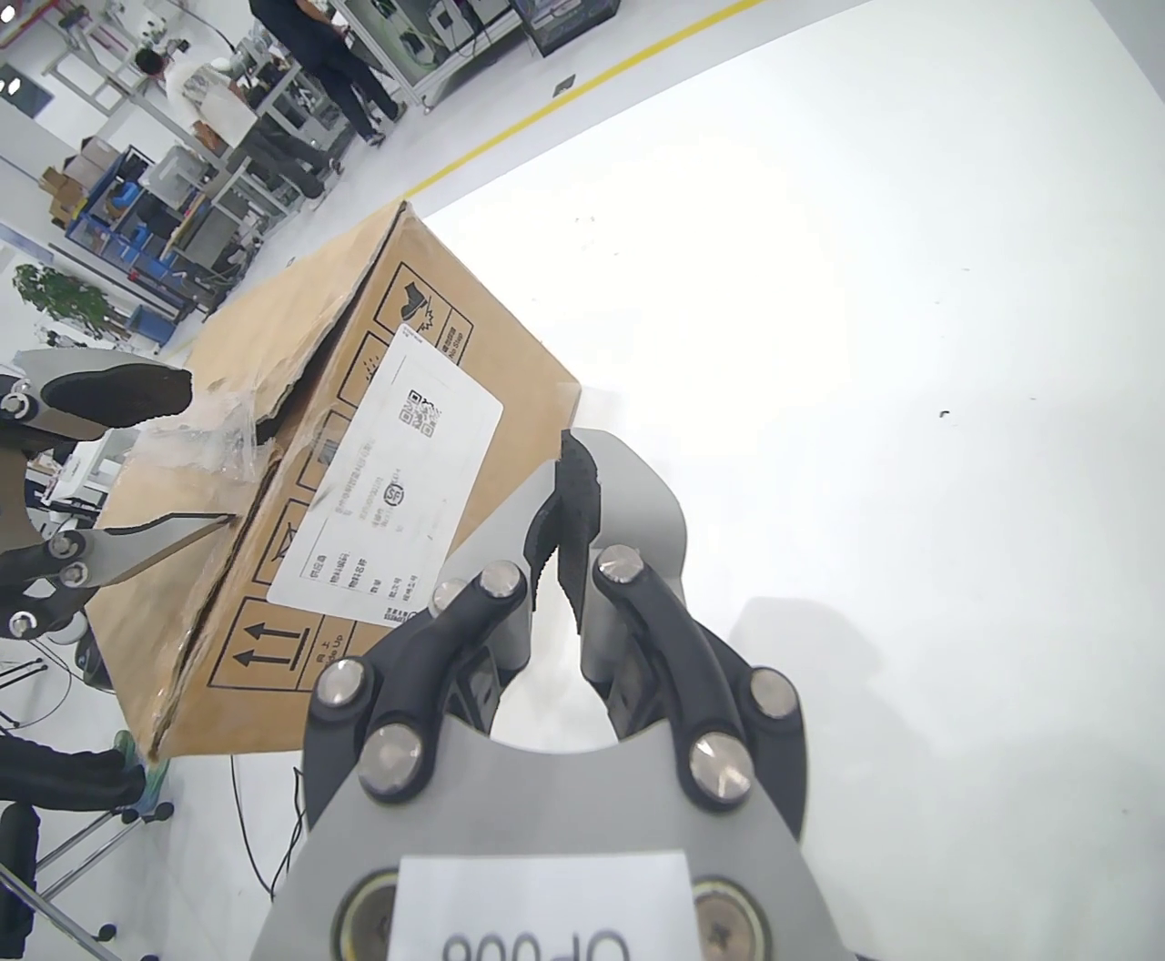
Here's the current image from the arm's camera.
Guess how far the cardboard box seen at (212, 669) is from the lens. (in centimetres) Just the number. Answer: 14.7
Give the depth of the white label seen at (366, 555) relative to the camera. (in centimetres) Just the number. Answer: 19.1
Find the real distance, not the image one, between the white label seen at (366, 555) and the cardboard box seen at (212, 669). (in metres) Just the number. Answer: 0.065
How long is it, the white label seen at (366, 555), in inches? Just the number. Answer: 4.9
